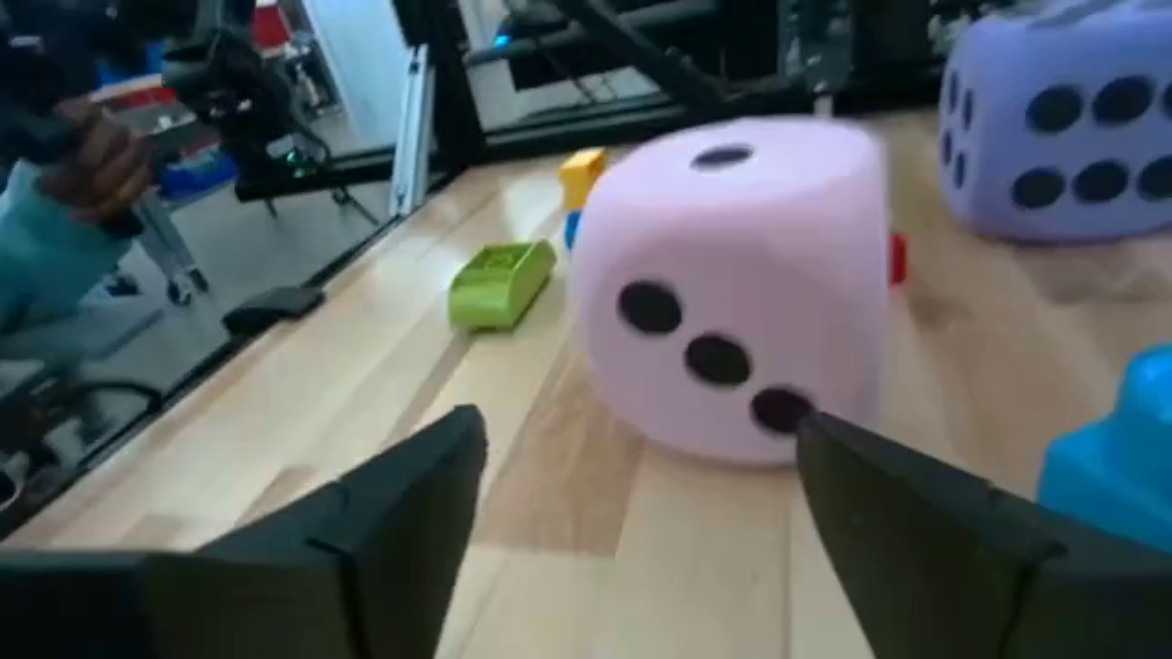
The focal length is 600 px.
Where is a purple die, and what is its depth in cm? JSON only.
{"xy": [1055, 94], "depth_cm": 20.9}
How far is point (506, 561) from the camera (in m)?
0.163
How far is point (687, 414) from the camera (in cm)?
16.7
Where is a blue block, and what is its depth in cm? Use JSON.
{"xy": [1105, 486], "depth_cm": 10.5}
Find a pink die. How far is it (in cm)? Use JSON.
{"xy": [729, 277], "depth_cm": 13.9}
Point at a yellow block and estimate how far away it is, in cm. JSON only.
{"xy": [579, 171], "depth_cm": 36.7}
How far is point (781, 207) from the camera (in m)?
0.134
